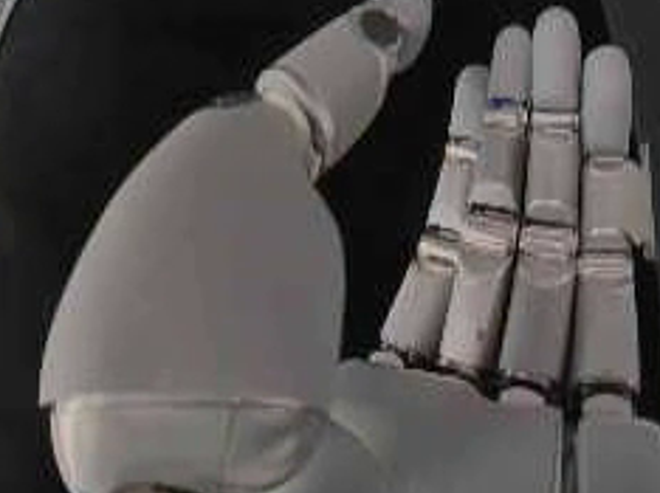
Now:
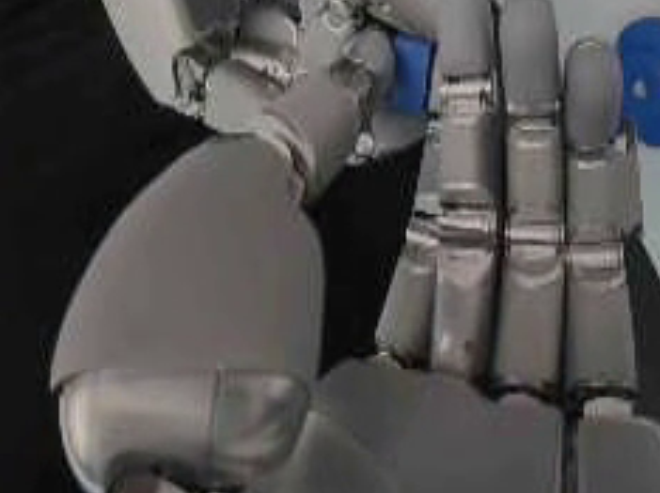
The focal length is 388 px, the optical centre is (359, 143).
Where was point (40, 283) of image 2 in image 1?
[159, 76]
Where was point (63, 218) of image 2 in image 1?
[188, 23]
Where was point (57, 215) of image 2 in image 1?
[183, 20]
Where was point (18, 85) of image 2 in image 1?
out of view
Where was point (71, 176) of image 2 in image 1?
out of view
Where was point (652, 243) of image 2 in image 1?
out of view
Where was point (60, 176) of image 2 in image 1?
out of view
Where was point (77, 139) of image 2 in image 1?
out of view
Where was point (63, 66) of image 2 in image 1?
out of view
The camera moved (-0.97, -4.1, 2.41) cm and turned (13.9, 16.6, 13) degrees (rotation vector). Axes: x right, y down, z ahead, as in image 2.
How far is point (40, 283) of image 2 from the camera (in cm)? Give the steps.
Match in image 1: (159, 76)
Lens distortion: too large to triangulate
Depth by eye ≈ 56.6 cm
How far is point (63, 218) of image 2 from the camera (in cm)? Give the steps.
Match in image 1: (188, 23)
Lens distortion: too large to triangulate
Depth by eye ≈ 64.8 cm
